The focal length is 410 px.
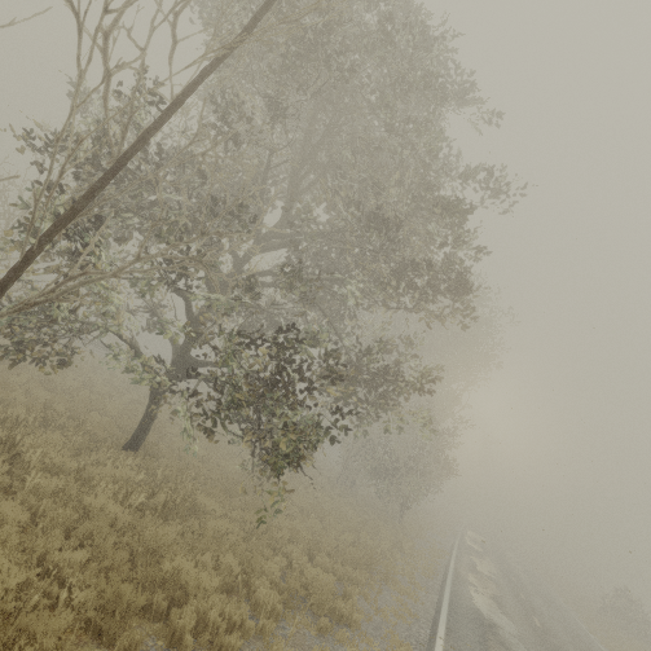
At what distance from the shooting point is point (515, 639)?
13412 millimetres

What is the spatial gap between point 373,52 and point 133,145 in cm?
736

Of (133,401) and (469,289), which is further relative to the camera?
(133,401)

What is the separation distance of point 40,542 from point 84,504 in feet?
5.23

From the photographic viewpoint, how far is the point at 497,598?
718 inches

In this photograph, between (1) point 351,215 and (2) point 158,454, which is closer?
(1) point 351,215

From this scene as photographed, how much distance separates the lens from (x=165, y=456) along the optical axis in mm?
13858

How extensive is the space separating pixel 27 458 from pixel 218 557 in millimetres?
4170

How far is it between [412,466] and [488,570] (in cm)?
781

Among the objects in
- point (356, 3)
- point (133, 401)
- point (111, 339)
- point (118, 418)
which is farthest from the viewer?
point (111, 339)

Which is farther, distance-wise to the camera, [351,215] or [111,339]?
[111,339]

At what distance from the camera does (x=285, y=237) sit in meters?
13.8

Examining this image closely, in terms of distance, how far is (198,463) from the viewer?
13.8m

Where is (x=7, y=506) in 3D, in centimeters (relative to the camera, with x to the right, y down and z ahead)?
(-452, 255, 618)

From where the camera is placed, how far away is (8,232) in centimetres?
742

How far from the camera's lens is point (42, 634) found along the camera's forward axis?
442cm

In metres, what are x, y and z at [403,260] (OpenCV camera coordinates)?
(2.18, -1.84, 11.37)

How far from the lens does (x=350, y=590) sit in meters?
10.2

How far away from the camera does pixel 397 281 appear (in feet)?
37.9

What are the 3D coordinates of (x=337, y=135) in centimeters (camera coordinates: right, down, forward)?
(40, -628, 1324)

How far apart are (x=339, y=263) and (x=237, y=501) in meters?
8.48

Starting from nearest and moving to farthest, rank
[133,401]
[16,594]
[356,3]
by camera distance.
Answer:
[16,594]
[356,3]
[133,401]

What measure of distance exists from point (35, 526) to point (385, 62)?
1270 centimetres
